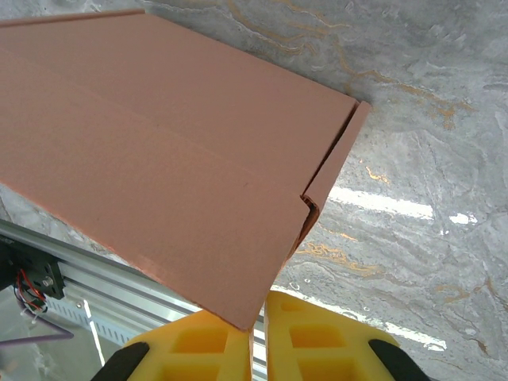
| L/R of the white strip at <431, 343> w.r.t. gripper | right |
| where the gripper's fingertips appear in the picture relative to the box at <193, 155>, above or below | below |
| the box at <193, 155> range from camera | 10.1 cm |
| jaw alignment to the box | left 2.1 cm, up 3.9 cm |
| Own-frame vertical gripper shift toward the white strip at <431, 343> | down |
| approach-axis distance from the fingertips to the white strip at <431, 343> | 7.8 cm |
